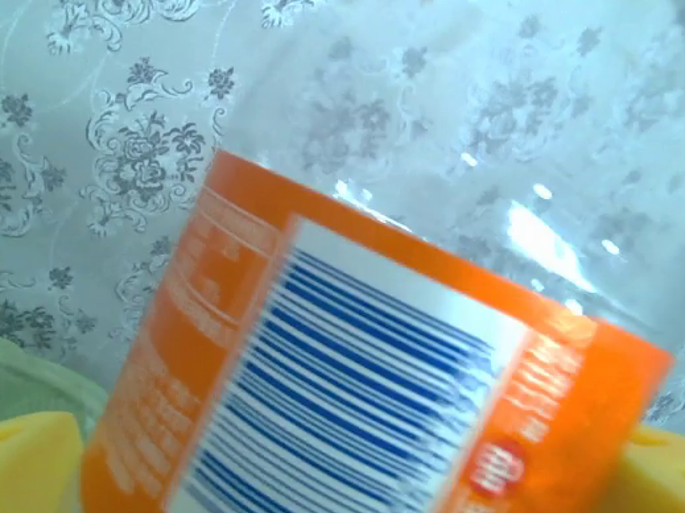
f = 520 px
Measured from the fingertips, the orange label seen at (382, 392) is 3.2 cm away.
